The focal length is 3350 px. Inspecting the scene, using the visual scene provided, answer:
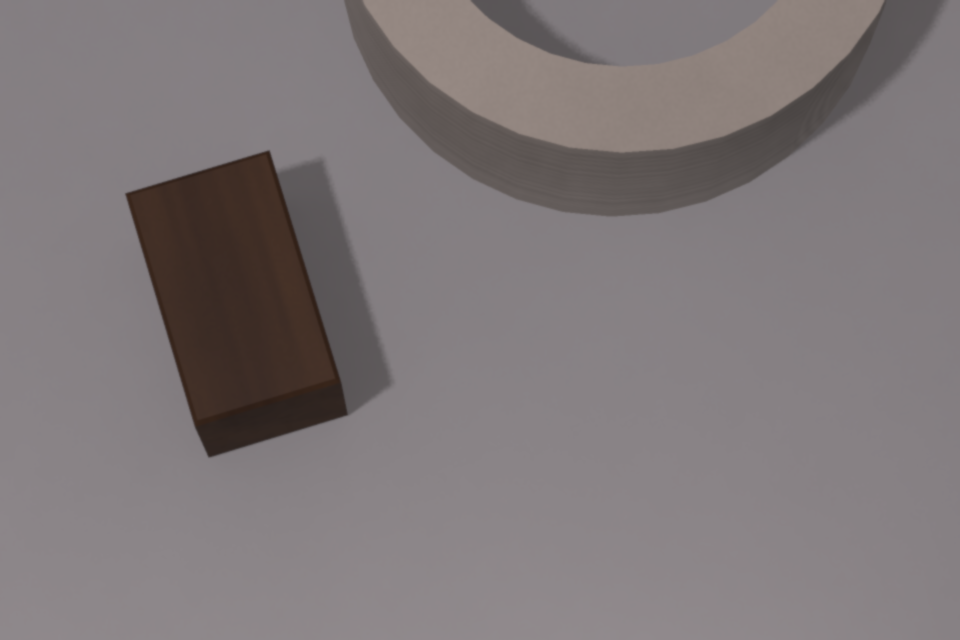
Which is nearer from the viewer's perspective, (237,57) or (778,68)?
(778,68)

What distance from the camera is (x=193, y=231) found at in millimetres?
617

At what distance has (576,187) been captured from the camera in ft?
2.079

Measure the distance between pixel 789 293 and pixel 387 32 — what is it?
0.323 feet

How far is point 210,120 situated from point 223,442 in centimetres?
6.7

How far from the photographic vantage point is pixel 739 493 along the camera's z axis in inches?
25.26

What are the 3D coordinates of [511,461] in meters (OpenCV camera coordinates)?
(0.006, 0.027, 0.643)

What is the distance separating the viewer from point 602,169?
0.619m

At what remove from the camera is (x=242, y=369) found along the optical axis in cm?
61.1

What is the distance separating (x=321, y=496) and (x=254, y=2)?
3.93 inches

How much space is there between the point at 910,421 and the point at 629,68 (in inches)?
3.65

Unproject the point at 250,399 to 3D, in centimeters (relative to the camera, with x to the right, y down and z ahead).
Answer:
(-4.2, 1.4, 61.0)

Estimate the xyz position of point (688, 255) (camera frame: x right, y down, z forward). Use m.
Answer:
(0.041, -0.013, 0.651)

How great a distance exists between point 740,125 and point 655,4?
63 millimetres

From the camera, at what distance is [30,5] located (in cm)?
66.2

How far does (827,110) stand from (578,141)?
6.5 cm

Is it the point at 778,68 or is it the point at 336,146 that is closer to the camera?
the point at 778,68

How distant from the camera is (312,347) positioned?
61.2cm

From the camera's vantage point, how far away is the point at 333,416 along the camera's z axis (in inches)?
25.21

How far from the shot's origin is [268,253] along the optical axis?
0.616 metres
